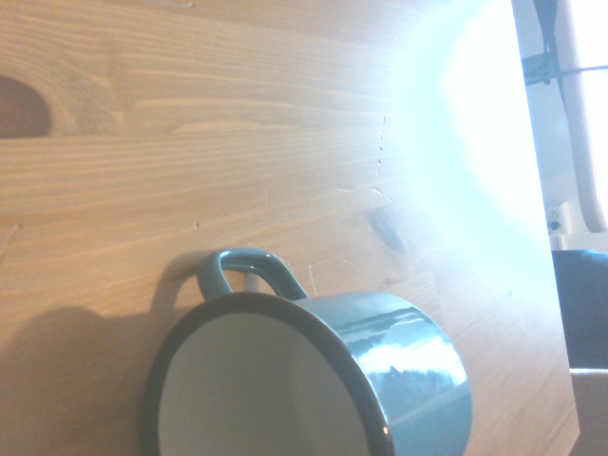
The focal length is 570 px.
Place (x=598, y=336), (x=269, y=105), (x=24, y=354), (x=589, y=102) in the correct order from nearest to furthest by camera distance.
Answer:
(x=24, y=354), (x=269, y=105), (x=589, y=102), (x=598, y=336)

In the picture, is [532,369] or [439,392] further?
[532,369]

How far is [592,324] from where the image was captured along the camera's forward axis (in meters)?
1.19

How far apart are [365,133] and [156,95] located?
14.2 centimetres

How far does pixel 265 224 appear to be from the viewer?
250 millimetres

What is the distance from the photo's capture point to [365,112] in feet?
1.07

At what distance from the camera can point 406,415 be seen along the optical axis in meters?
0.15

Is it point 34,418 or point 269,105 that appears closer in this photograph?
point 34,418

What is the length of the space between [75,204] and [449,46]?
1.082 ft

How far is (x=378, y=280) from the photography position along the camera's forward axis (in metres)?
0.32

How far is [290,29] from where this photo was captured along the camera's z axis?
0.914 ft

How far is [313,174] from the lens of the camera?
0.921 feet

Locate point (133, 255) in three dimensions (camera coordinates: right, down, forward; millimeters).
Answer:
(-57, 7, 197)

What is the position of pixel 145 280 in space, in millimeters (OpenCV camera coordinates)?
(-54, 16, 200)

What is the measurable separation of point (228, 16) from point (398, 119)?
0.14m

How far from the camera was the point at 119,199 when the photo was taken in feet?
0.64

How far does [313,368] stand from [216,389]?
0.119ft

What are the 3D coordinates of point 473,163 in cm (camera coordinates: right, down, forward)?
(13.1, -5.4, 43.9)

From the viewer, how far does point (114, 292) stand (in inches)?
7.49

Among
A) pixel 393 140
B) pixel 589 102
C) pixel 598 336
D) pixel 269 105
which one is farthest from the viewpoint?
pixel 598 336

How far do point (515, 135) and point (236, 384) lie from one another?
0.43 meters

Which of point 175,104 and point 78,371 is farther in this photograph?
point 175,104

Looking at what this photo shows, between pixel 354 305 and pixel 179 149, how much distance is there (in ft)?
0.30
